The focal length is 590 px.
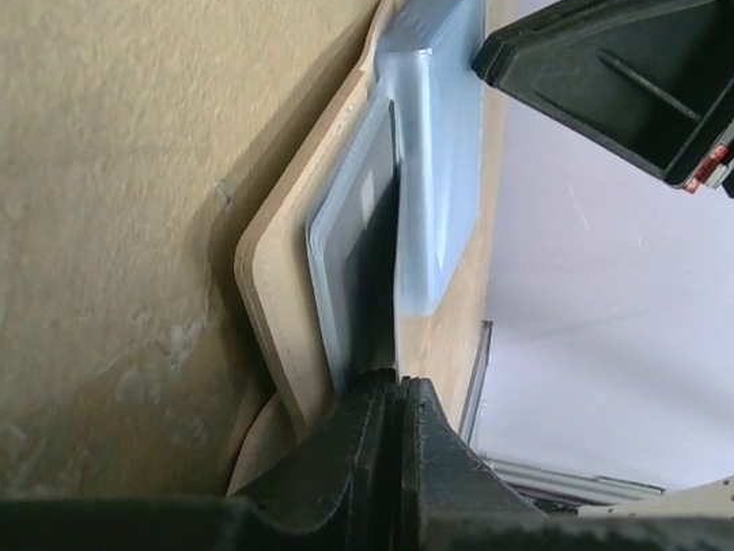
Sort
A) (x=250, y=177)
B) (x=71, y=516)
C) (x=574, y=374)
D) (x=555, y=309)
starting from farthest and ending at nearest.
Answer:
(x=574, y=374) > (x=555, y=309) > (x=250, y=177) > (x=71, y=516)

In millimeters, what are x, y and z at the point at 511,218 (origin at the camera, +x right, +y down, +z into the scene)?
(171, -67, 675)

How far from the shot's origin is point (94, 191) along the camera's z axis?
0.068 meters

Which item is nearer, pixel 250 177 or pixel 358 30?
pixel 250 177

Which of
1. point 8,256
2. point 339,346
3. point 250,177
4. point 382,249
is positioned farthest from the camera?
point 382,249

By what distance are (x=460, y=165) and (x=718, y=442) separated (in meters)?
0.799

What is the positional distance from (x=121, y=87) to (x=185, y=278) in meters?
0.028

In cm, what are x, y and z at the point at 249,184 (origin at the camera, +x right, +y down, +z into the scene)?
(-1.9, -1.5, 10.1)

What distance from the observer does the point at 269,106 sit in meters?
0.104

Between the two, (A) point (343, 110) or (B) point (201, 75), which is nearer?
(B) point (201, 75)

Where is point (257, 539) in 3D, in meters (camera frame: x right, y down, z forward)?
(-0.007, 0.018, 0.039)

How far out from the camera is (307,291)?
11.0 centimetres

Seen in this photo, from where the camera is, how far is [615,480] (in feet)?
2.902

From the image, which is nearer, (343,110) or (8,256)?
(8,256)

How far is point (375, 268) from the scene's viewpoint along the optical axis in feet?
0.479

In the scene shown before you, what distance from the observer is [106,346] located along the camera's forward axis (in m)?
0.074

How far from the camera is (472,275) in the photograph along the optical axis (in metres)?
0.495

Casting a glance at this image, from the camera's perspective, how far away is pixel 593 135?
195 mm

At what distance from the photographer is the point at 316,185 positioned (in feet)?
0.356

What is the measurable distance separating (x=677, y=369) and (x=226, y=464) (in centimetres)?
76.2

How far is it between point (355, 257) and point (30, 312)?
74 mm

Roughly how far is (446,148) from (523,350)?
668 mm

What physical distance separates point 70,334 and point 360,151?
73mm
